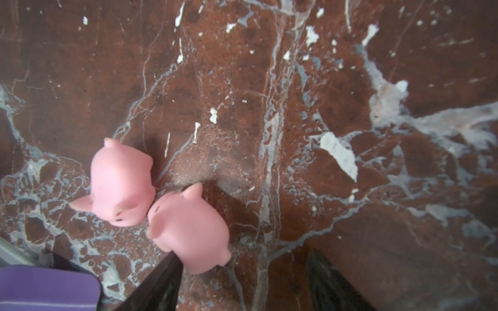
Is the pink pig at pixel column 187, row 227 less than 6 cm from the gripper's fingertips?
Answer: yes
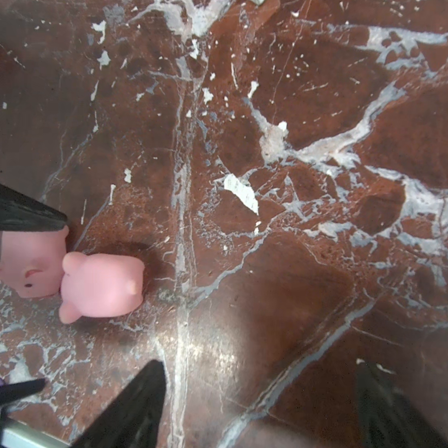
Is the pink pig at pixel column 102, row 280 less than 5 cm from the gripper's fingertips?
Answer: no
